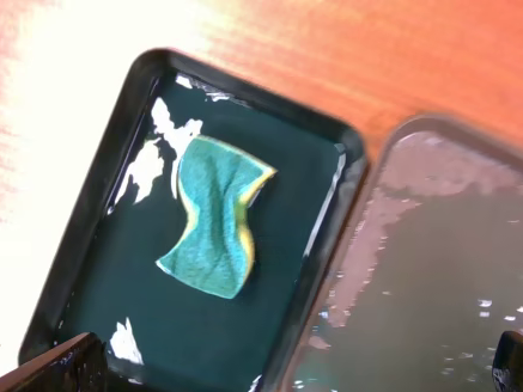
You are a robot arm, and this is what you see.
Query: How much reach is still needed along the approach axis to get level with the black tray at pixel [217, 342], in inches? A rough figure will do.
Result: 7 inches
Query: If we only count the gripper's forward direction, how far is the wet plate at pixel [493, 250] from the fingertips, in inches? A rough figure will do.
Result: 9 inches
Query: Determine whether the wet plate at pixel [493, 250] is positioned to the right of the gripper in the frame. True or false?
Result: true
